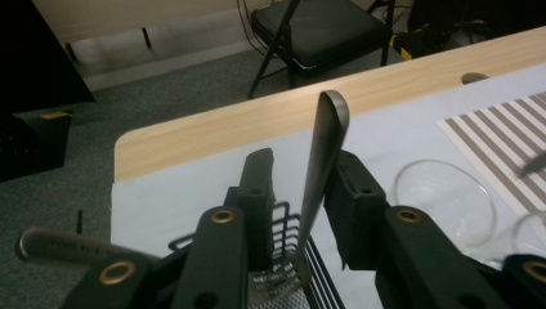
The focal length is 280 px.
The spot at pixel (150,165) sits 14.2 inches from the camera.
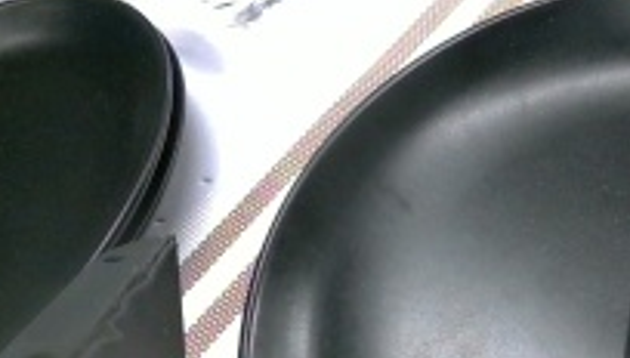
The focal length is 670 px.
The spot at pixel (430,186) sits 7.9 inches from the camera.
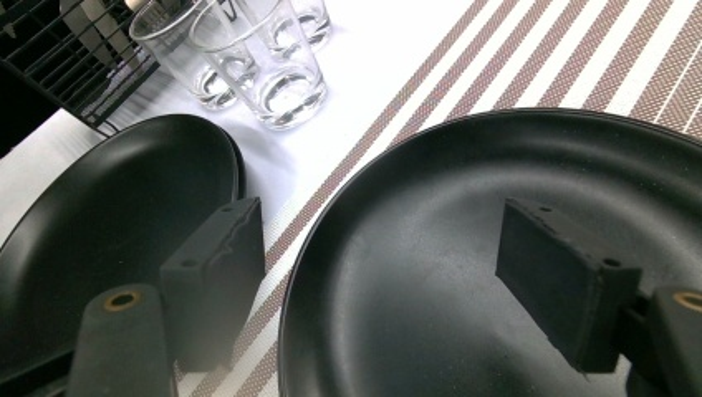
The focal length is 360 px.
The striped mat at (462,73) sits 9.9 inches from the camera.
